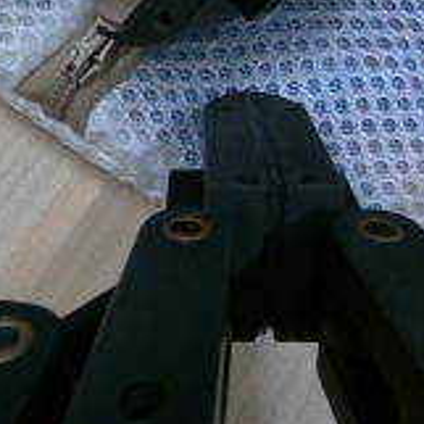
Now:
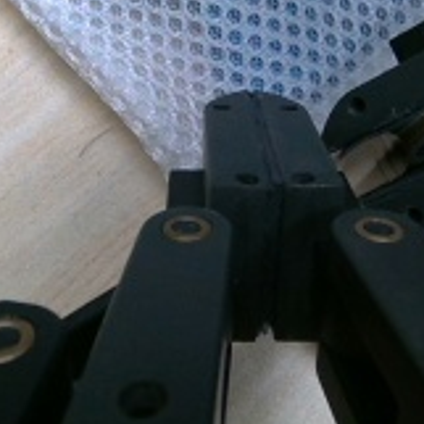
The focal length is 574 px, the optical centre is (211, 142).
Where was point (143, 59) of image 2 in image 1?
out of view
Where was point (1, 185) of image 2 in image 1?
out of view
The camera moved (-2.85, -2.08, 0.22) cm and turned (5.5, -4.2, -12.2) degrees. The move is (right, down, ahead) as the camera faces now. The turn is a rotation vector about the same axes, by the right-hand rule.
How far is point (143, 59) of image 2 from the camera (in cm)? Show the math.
Match in image 1: out of view, so can't triangulate
Depth ≈ 11.5 cm
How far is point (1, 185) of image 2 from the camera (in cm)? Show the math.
Match in image 1: out of view, so can't triangulate
Depth ≈ 11.0 cm
